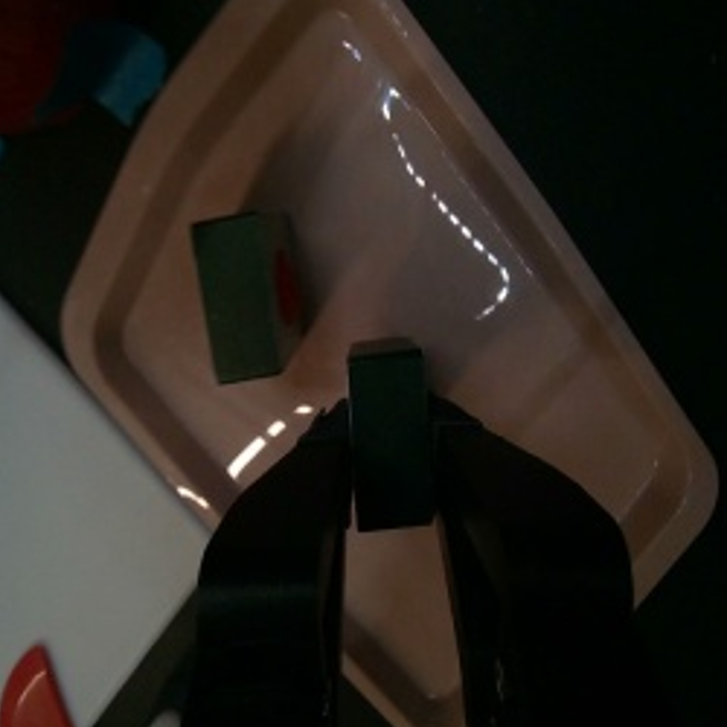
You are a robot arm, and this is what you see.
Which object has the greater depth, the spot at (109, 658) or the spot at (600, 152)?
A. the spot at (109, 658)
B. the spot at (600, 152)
A.
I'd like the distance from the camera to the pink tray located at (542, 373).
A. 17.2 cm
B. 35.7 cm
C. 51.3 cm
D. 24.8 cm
A.
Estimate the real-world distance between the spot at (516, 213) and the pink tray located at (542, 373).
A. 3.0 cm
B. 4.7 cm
B.
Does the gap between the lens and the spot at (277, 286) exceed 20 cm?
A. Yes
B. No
B.
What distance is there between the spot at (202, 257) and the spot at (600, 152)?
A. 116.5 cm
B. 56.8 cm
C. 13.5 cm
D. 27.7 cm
C.
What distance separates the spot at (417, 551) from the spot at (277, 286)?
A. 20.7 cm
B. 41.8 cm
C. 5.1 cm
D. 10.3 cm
D.
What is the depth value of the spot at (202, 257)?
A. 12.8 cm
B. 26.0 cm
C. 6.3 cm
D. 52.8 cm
A.
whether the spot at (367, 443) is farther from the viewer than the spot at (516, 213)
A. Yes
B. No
B.
